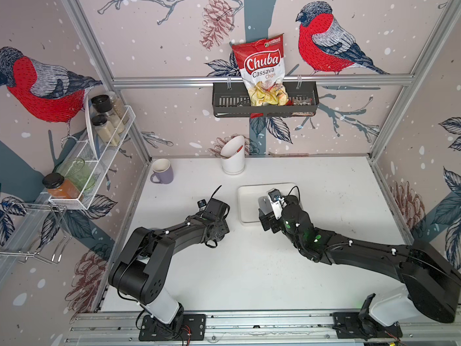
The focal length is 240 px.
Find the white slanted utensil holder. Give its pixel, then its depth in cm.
(233, 155), 105.9 cm
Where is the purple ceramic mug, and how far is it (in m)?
(162, 171), 1.036 m
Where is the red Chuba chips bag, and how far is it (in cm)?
(261, 64), 80.9 cm
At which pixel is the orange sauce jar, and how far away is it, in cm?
(57, 185), 59.5 cm
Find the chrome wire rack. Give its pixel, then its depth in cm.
(59, 260), 62.0 cm
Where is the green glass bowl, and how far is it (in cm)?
(74, 169), 71.5 cm
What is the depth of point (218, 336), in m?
0.735
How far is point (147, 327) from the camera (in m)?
0.740
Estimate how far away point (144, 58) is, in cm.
90.5
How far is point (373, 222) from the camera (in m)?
0.988
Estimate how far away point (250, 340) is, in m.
0.727
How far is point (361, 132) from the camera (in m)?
1.198
